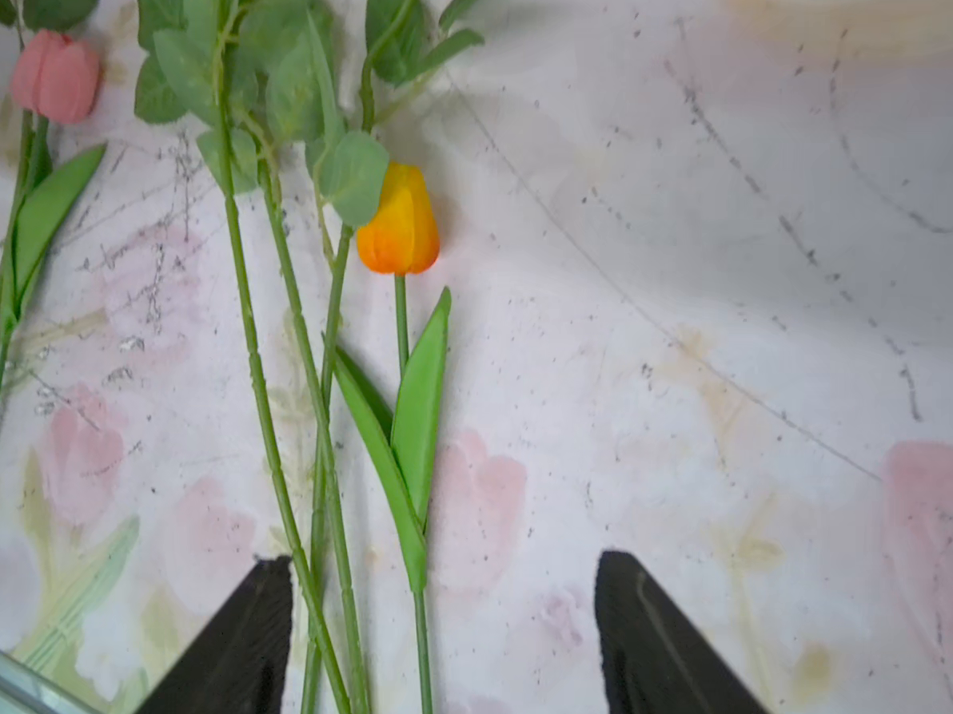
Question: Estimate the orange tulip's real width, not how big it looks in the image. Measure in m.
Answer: Around 0.029m across.

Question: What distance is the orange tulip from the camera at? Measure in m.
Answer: 0.220m.

